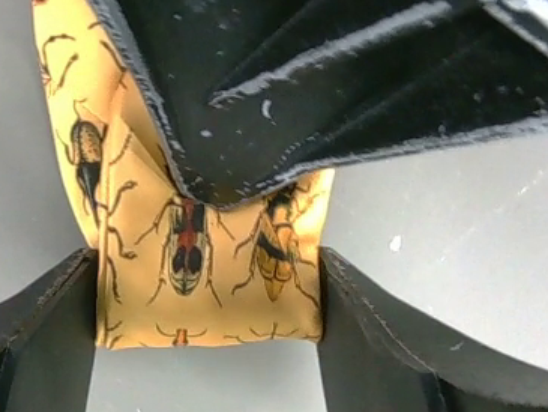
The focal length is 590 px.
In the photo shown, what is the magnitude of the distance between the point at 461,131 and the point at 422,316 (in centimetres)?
3.9

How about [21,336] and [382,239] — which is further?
[382,239]

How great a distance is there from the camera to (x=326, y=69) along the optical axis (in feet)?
0.248

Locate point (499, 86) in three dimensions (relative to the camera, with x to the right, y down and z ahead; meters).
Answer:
(0.026, -0.014, 0.070)

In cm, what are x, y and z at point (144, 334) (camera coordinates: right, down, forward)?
(-2.8, 2.8, 12.7)

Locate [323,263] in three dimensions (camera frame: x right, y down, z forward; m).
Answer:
(0.011, 0.013, 0.135)

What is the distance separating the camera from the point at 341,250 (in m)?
0.157

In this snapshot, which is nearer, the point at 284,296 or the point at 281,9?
the point at 281,9

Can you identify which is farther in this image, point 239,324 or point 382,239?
point 382,239

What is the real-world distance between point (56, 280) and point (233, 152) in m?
0.049

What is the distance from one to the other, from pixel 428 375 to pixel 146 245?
0.215ft

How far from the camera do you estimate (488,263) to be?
16.3 cm

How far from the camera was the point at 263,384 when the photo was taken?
0.532 ft

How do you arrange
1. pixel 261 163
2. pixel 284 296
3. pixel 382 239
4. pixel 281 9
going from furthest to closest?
pixel 382 239, pixel 284 296, pixel 261 163, pixel 281 9

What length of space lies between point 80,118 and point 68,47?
0.053ft

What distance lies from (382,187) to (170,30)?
0.306 feet

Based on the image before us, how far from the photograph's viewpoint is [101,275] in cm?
12.3

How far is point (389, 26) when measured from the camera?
0.206ft

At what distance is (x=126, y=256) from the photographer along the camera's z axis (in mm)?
121

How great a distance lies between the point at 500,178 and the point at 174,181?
8.7 centimetres

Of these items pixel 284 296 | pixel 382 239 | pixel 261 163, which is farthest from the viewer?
pixel 382 239

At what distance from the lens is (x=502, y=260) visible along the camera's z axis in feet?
0.536

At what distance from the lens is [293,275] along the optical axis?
0.125 m
